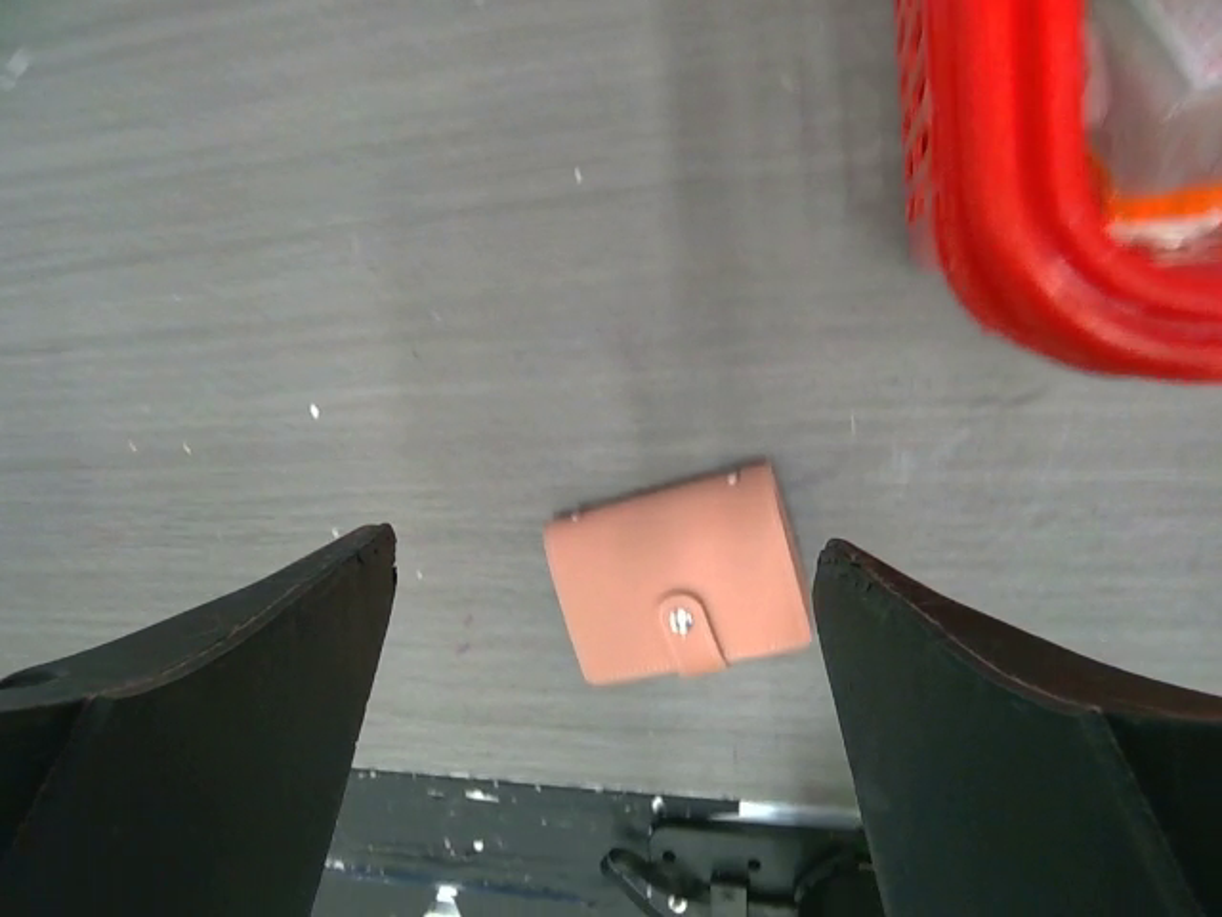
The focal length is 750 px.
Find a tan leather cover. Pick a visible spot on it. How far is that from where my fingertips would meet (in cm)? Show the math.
Where the fingertips would meet: at (599, 548), depth ~ 14.9 cm
Tan leather cover: at (680, 581), depth ~ 32.6 cm
Ahead = object depth - fingertip depth = 32.6 - 14.9 = 17.7 cm
Right of the fingertips ~ 3.2 cm
Down from the fingertips ~ 3.6 cm
Distance = sqrt(ahead**2 + right**2 + down**2) = sqrt(17.7**2 + 3.2**2 + 3.6**2) = 18.3 cm
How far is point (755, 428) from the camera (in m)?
0.327
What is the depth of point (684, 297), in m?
0.326
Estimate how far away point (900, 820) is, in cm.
10.4
